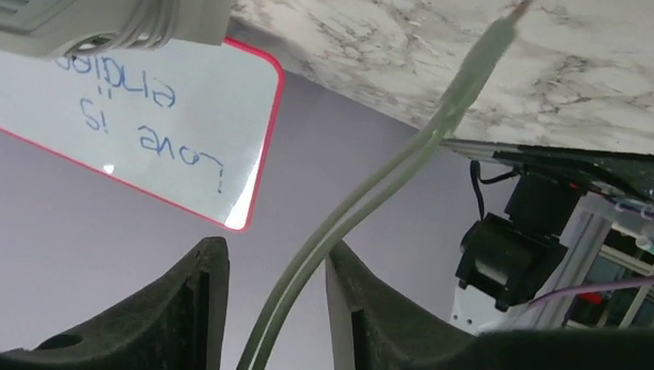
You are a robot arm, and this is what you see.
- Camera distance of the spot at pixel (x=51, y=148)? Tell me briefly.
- Its depth is about 26.2 inches.
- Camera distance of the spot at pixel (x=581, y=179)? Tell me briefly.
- Its depth is about 18.6 inches.
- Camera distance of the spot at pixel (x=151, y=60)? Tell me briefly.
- Its depth is about 19.8 inches.
